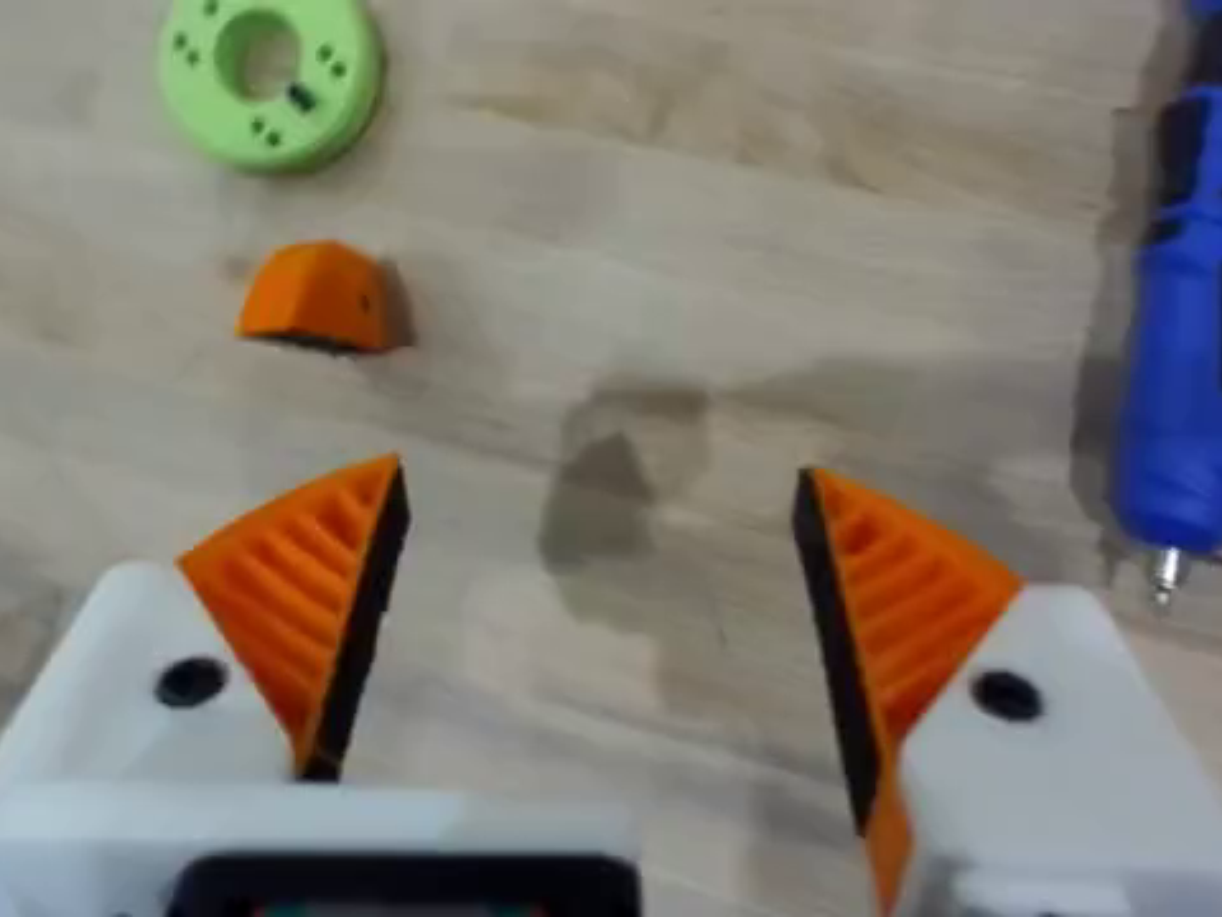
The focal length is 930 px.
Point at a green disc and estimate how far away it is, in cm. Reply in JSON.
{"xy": [291, 128], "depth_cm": 37.1}
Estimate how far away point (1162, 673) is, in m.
0.346
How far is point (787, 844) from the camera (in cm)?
36.7
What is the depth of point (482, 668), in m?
0.383
